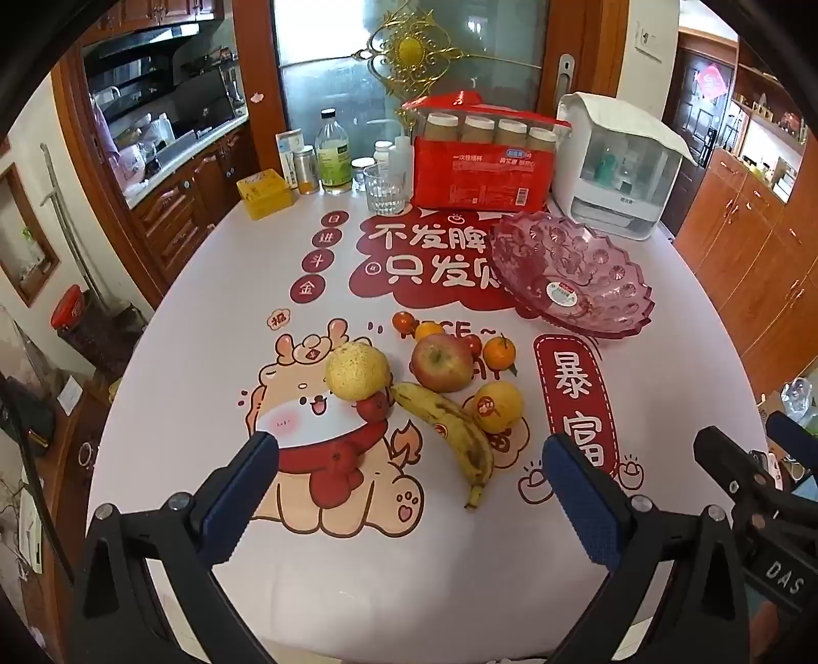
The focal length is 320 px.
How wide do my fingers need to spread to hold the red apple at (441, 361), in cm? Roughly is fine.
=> around 7 centimetres
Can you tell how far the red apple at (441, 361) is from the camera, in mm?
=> around 317 millimetres
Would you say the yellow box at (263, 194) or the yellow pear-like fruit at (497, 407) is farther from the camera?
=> the yellow box
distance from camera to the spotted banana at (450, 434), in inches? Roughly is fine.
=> around 12 inches
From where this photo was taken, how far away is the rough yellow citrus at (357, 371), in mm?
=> around 292 millimetres
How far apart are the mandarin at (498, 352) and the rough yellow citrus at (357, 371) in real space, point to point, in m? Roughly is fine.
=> around 0.16 metres
